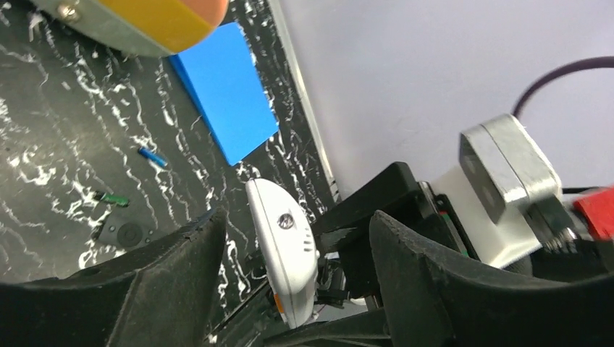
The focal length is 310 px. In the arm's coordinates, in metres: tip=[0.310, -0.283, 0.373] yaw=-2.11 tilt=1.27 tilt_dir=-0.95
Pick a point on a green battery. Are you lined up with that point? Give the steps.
Green battery: pixel (116, 200)
Going straight down, the gripper lands at: (62, 226)
Gap right in the picture ≈ 0.053 m
Gap up in the picture ≈ 0.035 m
Picture right, in the arm's axes = (cos(yaw), sin(yaw)) = (cos(-2.11), sin(-2.11)) = (-0.513, -0.858)
Picture up, in the arm's axes = (-sin(yaw), cos(yaw)) = (0.858, -0.513)
Move = gap right × picture right + gap up × picture up = 0.053 × (-0.513, -0.858) + 0.035 × (0.858, -0.513) = (0.003, -0.063) m
New position = tip + move = (0.310, -0.283) + (0.003, -0.063) = (0.313, -0.346) m
Distance to move = √(0.003² + (-0.063)²) = 0.063 m
Lined up (within 0.02 m)? 0.063 ≥ 0.02, so no
